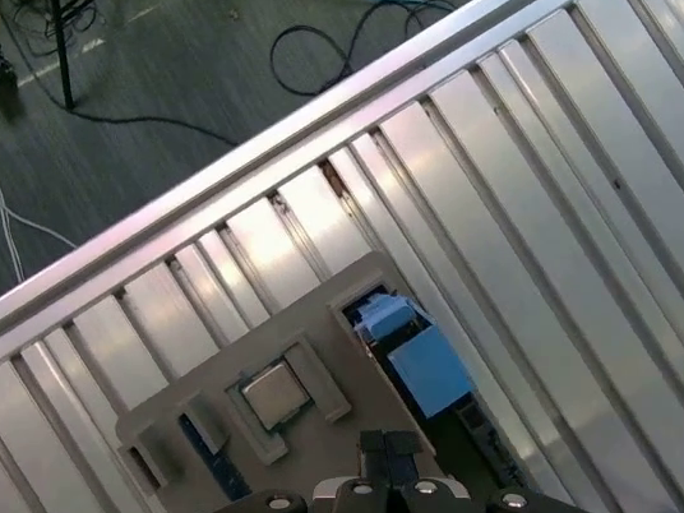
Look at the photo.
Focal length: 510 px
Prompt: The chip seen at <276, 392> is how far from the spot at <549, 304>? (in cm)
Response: about 18.8 cm

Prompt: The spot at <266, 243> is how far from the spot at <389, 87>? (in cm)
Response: about 13.5 cm

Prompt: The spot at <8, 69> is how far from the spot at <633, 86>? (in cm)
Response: about 130.6 cm

